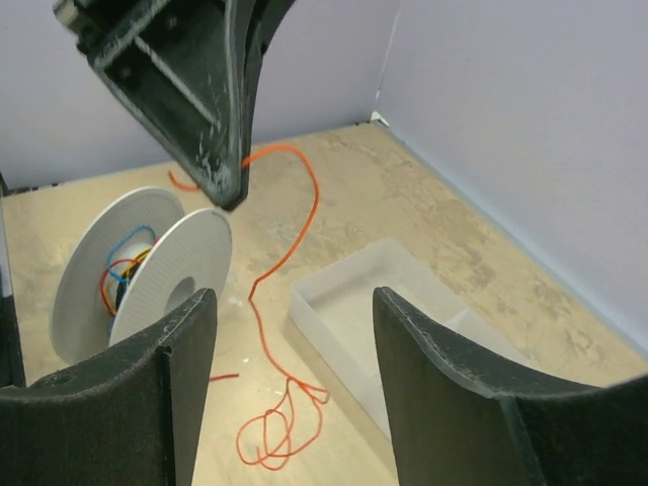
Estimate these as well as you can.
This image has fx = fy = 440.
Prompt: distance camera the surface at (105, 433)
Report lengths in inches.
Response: 2.4in

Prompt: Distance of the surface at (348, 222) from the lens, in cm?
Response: 71.1cm

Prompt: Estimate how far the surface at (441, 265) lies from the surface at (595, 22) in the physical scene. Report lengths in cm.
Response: 36.9cm

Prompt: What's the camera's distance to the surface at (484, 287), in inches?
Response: 25.7in

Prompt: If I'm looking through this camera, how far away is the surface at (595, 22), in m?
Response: 0.579m

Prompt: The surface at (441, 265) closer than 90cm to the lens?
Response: yes

